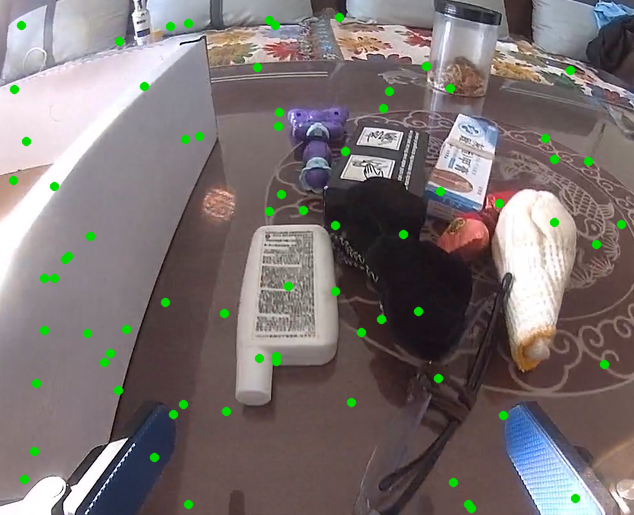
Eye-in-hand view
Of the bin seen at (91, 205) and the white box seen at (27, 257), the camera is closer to the white box.
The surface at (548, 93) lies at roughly 513 mm from the camera.
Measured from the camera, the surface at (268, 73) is 503 mm away.
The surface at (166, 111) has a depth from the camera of 229 mm.
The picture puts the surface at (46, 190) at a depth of 124 mm.
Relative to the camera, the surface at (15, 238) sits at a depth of 105 mm.
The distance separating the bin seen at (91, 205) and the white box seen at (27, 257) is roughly 48 mm.
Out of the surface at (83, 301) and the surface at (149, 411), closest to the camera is the surface at (149, 411).
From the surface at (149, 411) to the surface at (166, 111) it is 196 mm.
